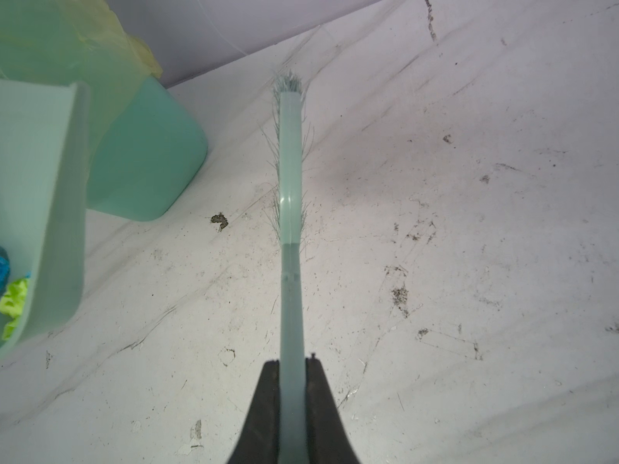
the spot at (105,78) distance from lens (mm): 234
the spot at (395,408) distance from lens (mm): 256
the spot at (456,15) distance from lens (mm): 326
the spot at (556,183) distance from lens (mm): 258
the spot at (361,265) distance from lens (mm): 295
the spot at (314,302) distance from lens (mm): 302
